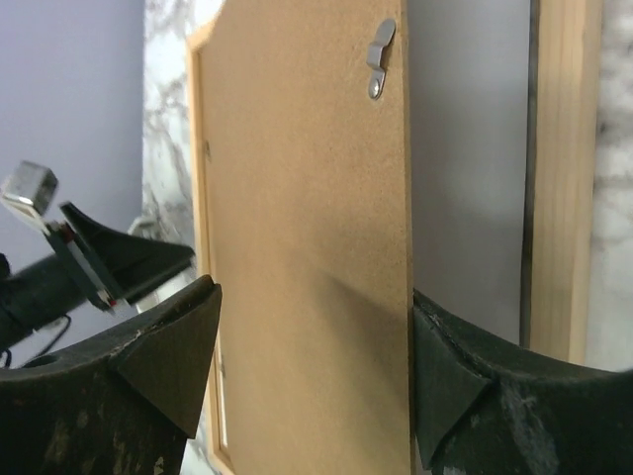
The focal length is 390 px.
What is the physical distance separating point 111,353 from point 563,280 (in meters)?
0.17

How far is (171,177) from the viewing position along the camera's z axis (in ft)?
1.57

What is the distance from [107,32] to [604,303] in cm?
63.3

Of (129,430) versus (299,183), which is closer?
(129,430)

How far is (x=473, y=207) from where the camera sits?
192 mm

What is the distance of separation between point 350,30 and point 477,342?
0.11m

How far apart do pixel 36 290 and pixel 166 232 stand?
18.5cm

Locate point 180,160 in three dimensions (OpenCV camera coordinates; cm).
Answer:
(-16.3, -9.3, 45.4)

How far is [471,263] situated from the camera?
19.6 cm

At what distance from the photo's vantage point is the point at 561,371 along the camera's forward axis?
0.213 ft

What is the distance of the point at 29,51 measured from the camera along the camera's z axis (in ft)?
1.58

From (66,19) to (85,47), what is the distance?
0.117 feet

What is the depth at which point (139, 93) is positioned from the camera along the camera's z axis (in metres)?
0.57

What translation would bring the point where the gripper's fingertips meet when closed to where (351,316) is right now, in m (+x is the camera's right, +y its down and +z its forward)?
(0.018, 0.009, -0.004)

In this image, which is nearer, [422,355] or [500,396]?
[500,396]

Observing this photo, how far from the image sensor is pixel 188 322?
11.9 centimetres

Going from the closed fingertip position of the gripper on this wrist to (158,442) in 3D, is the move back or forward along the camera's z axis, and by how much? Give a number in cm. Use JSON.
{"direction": "back", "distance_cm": 5.2}

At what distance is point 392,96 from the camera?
0.12 metres

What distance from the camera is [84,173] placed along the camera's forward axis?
0.56 m

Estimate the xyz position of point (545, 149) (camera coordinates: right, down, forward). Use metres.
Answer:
(0.097, -0.039, 0.165)

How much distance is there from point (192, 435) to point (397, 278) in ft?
0.27

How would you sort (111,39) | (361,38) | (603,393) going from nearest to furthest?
(603,393), (361,38), (111,39)

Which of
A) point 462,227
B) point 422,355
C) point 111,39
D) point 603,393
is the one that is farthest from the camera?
point 111,39

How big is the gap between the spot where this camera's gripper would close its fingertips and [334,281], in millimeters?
13

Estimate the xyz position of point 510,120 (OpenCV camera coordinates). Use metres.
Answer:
(0.087, -0.055, 0.175)

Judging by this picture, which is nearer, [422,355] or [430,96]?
[422,355]

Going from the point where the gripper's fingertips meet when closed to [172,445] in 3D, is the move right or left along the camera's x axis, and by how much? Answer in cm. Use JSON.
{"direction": "left", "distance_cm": 3.5}
